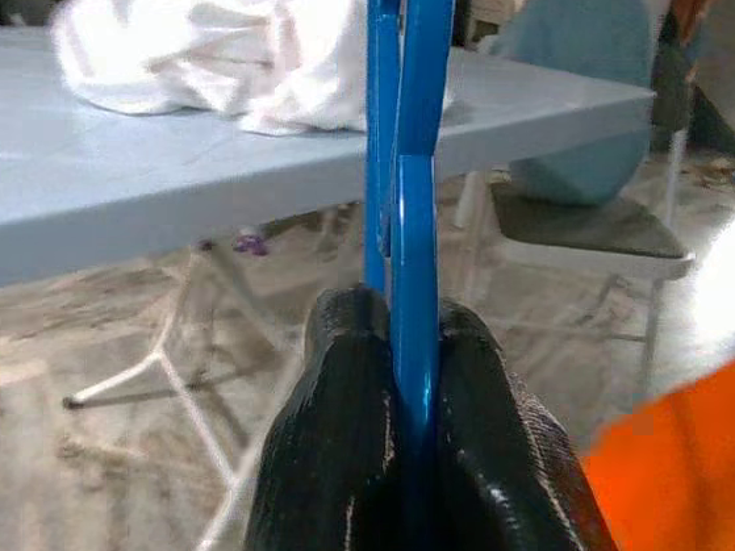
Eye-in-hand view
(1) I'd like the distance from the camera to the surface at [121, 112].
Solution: About 46.9 centimetres.
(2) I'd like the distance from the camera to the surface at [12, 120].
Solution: About 43.8 centimetres.
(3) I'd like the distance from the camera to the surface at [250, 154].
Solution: About 39.1 centimetres.
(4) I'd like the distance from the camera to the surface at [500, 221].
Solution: About 107.6 centimetres.
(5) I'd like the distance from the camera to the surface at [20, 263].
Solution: About 30.4 centimetres.
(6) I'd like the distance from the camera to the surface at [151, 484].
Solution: About 97.5 centimetres.
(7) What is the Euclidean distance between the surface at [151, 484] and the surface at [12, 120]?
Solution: About 75.3 centimetres.
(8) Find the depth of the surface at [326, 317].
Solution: About 8.3 centimetres.
